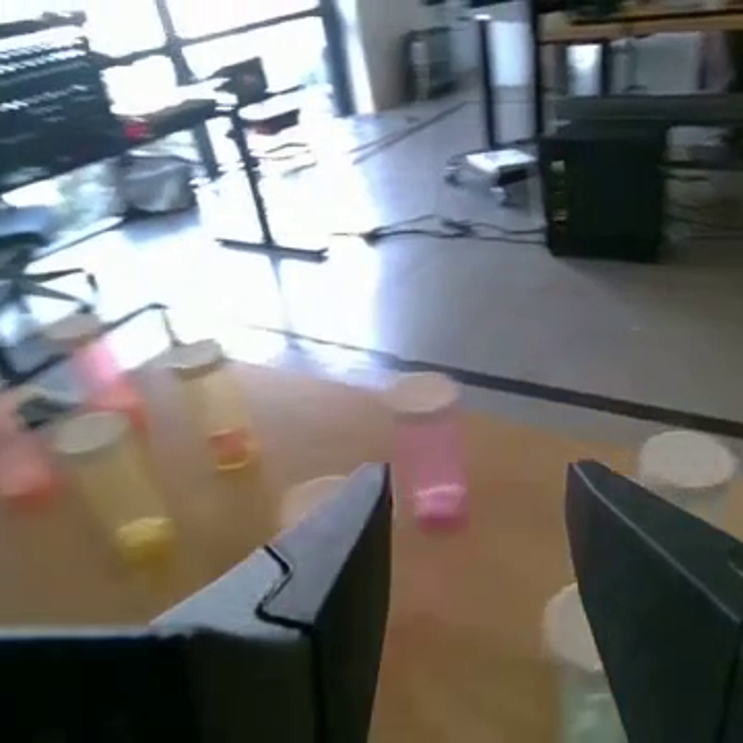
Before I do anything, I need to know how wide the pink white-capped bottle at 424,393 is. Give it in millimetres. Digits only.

27

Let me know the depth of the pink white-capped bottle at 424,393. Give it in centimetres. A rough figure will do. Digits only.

25

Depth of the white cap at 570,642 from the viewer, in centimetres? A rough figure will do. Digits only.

16

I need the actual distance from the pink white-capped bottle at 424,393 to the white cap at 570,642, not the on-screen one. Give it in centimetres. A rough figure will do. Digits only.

12

